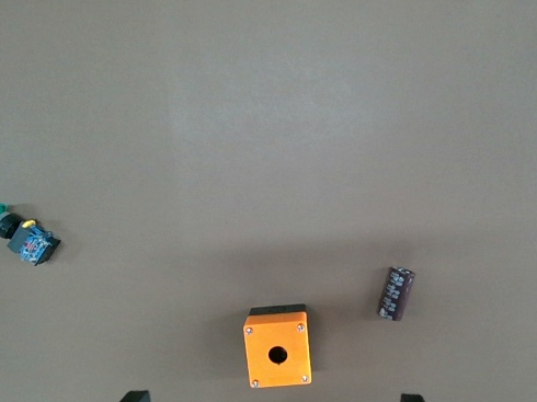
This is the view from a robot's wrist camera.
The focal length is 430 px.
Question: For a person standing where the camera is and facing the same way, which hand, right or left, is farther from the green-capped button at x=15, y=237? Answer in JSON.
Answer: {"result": "right"}

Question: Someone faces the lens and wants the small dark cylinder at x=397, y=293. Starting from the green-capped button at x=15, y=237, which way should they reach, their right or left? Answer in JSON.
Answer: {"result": "left"}

